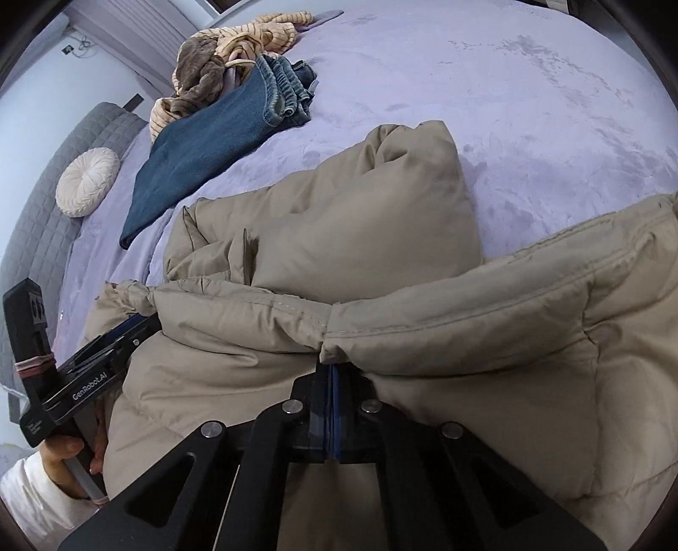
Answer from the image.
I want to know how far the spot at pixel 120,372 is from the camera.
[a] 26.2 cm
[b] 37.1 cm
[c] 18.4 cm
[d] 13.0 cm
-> [d]
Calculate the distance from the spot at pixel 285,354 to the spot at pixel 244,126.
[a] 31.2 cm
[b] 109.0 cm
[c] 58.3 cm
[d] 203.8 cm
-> [a]
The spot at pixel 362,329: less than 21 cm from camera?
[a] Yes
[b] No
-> [a]
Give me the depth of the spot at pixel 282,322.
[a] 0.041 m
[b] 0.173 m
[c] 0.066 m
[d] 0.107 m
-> [d]
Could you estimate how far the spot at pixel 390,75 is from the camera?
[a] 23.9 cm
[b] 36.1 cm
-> [a]
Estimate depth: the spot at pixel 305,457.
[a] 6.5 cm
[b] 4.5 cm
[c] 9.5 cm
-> [a]
